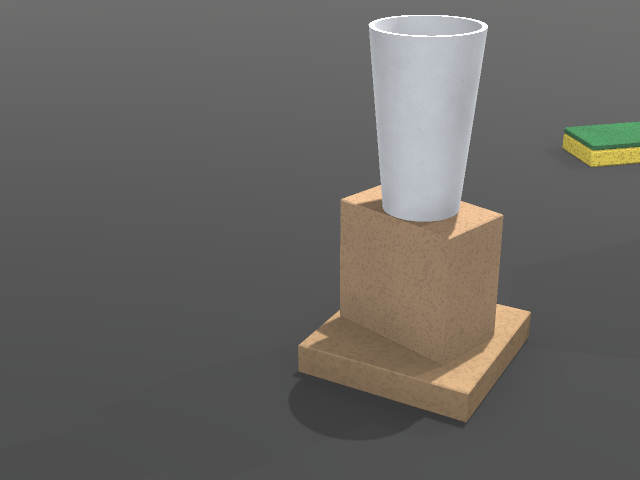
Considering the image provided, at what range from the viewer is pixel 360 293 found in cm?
58.0

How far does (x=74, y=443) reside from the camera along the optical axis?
511 mm

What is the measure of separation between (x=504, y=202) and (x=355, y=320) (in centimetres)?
30.5

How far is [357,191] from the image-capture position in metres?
0.874

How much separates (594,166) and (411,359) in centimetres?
46.5

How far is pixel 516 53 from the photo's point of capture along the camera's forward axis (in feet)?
4.687

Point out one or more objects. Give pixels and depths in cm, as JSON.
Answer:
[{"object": "box", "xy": [420, 275], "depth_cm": 53.6}]

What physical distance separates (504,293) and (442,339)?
15.3 centimetres

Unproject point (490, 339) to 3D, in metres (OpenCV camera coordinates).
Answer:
(0.107, 0.062, 0.573)

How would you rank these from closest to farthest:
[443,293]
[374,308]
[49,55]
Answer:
[443,293]
[374,308]
[49,55]

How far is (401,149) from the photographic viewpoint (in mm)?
516

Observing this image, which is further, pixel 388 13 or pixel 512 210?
pixel 388 13

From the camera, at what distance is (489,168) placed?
931mm

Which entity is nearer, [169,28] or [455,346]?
[455,346]

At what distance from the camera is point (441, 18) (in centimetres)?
53.6

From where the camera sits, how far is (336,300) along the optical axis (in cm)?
66.7

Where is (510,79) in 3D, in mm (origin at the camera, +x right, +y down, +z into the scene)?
(266, -224, 1275)

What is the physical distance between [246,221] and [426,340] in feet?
0.982
